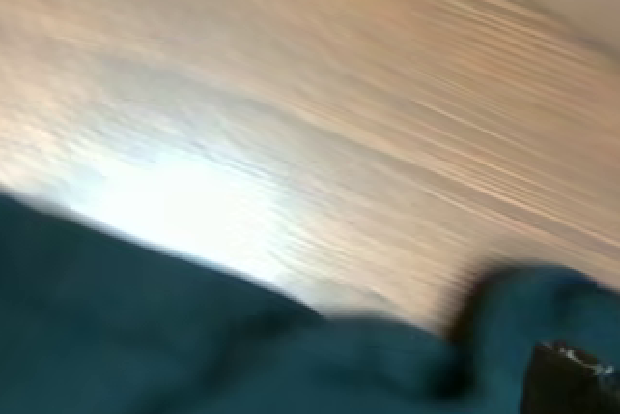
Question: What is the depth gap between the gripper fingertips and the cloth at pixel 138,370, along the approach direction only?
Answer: Approximately 0.162 meters.

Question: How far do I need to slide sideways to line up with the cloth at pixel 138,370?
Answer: 0.045 meters to the left.

